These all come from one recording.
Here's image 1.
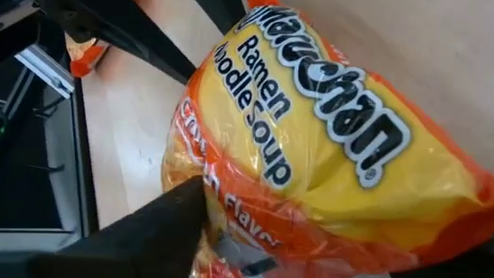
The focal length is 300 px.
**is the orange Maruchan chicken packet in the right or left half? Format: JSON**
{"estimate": "right"}

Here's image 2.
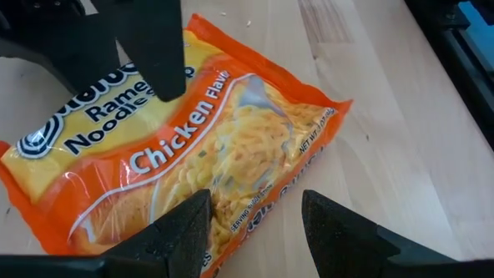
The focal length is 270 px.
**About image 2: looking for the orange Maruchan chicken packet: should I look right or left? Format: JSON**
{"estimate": "left"}

